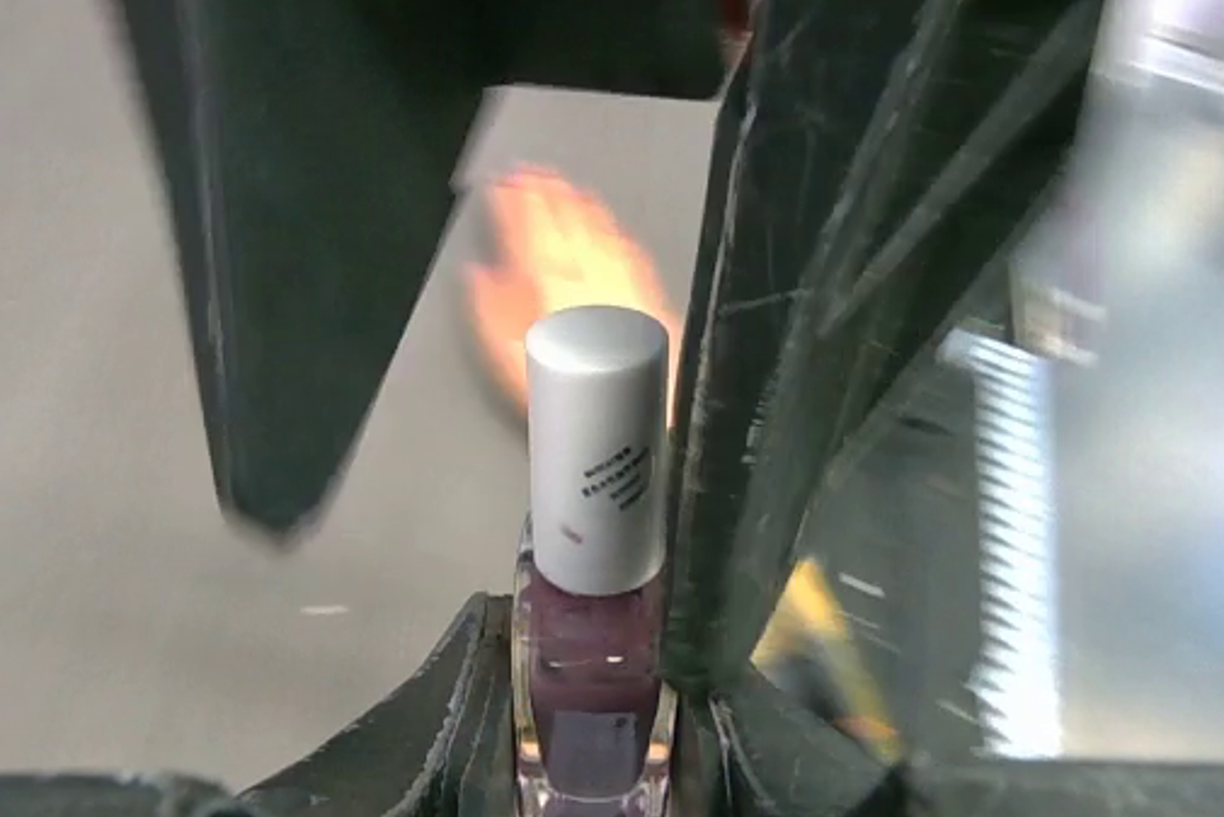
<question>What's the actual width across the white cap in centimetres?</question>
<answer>roughly 1.5 centimetres</answer>
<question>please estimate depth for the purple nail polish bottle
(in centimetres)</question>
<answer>roughly 10.9 centimetres</answer>
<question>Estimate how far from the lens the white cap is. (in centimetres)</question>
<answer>roughly 9.4 centimetres</answer>
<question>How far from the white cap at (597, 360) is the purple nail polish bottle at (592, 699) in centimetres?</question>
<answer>roughly 4.0 centimetres</answer>
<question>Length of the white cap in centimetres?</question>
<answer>roughly 3.3 centimetres</answer>
